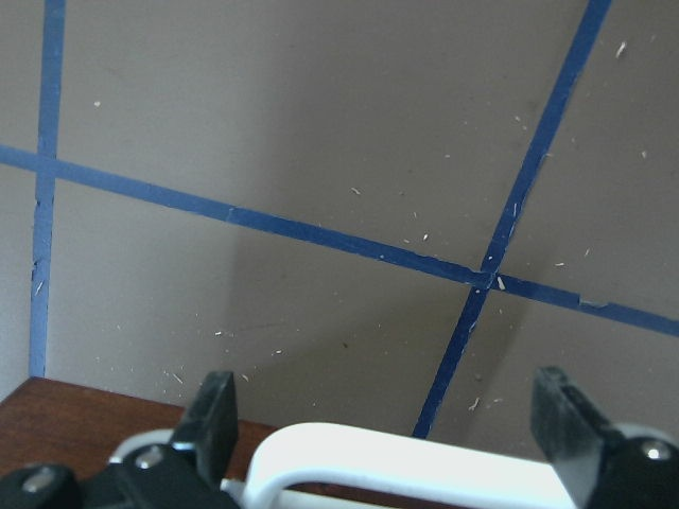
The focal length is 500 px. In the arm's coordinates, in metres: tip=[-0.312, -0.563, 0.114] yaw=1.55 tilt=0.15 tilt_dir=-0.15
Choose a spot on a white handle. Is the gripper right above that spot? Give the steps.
White handle: at (403, 468)
Where the gripper would land: (378, 250)
Error right in the image ≈ 0.006 m
Error up in the image ≈ -0.029 m
Image right, in the arm's axes = (cos(yaw), sin(yaw)) = (cos(1.55), sin(1.55)) = (0.021, 1.000)
Image up, in the arm's axes = (-sin(yaw), cos(yaw)) = (-1.000, 0.021)
Move = error right × image right + error up × image up = 0.006 × (0.021, 1.000) + (-0.029) × (-1.000, 0.021) = (0.029, 0.005) m
Target = tip + move = (-0.312, -0.563) + (0.029, 0.005) = (-0.283, -0.558) m
Length of the move = √(0.029² + 0.005²) = 0.029 m
Lined up (within 0.02 m)? 0.029 ≥ 0.02, so no
